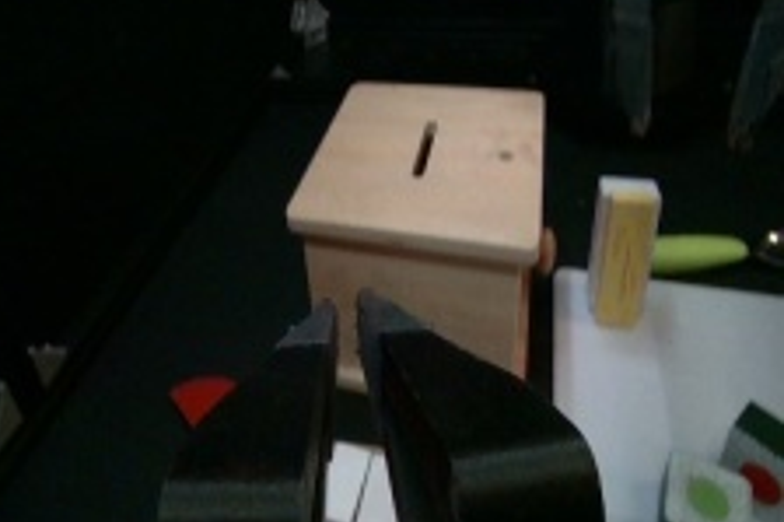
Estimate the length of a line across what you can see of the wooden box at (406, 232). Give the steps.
Actual size ≈ 13.4 cm
Edge pixels: (303, 240), (541, 223)
Size in pixels = √((541 − 303)² + (240 − 223)²) = 239 px
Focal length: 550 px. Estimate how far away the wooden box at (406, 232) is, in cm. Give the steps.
Depth = focal length × actual size / size in pixels = 550 × 13.4 / 239 = 30.8 cm
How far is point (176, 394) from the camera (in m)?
0.383
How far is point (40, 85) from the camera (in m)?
0.379
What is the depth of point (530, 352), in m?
0.370
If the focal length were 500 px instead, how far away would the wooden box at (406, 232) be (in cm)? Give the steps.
Depth = focal length × actual size / size in pixels = 500 × 13.4 / 239 = 28.0 cm
